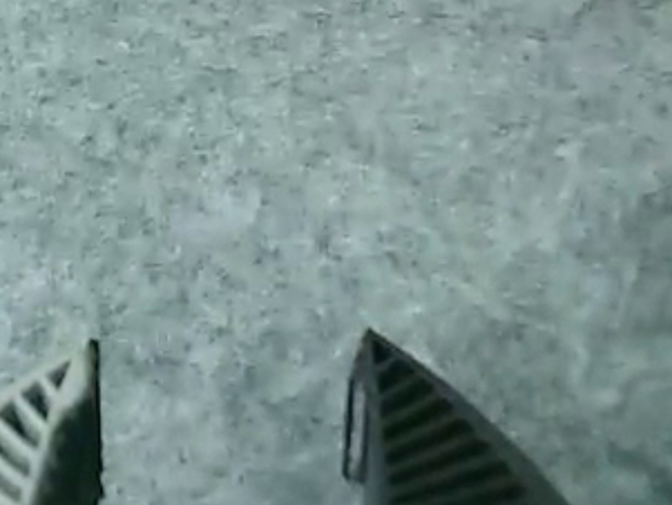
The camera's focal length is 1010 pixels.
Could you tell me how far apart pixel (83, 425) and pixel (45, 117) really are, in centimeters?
~11.5 cm
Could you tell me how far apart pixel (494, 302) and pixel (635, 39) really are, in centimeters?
~6.8 cm
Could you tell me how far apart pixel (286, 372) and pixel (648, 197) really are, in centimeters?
~7.7 cm
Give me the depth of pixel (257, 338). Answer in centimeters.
~19.2 cm
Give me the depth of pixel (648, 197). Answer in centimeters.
~20.2 cm
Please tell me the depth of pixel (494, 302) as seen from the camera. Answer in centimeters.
~19.4 cm
